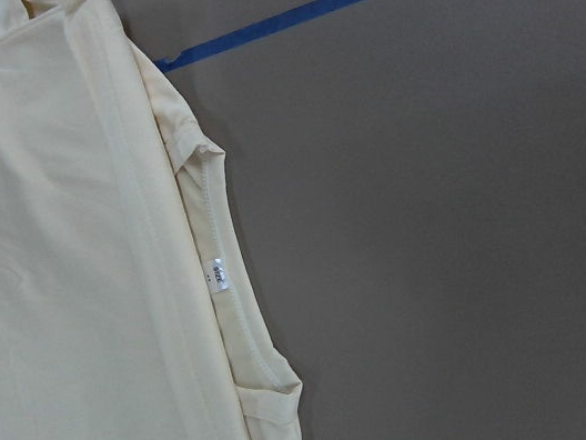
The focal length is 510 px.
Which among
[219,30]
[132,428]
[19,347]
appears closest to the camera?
[219,30]

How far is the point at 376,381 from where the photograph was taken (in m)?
0.295

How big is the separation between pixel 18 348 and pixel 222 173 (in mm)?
209

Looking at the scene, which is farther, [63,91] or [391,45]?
[63,91]

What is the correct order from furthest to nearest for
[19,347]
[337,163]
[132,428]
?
1. [19,347]
2. [132,428]
3. [337,163]

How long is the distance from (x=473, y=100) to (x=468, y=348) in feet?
0.439

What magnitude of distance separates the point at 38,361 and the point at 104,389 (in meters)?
0.061

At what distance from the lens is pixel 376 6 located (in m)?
0.289

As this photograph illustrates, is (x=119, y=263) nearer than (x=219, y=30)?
No

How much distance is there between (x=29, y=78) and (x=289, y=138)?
198 mm

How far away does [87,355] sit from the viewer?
36.3 cm

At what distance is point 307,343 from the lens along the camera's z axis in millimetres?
309

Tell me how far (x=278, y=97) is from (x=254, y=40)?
0.127ft

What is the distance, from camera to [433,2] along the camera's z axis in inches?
10.97

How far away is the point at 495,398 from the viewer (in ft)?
0.897

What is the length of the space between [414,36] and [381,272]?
134 millimetres

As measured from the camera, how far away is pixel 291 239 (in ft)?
1.018

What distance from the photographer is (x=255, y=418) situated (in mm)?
321

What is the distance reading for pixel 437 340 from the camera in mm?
283

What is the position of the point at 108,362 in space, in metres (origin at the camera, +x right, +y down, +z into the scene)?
(-0.126, 0.097, 0.356)

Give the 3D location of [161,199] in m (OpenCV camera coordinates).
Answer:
(-0.084, -0.013, 0.331)

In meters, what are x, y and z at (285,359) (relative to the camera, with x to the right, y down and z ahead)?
(-0.004, 0.085, 0.315)

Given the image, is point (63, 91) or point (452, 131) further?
point (63, 91)
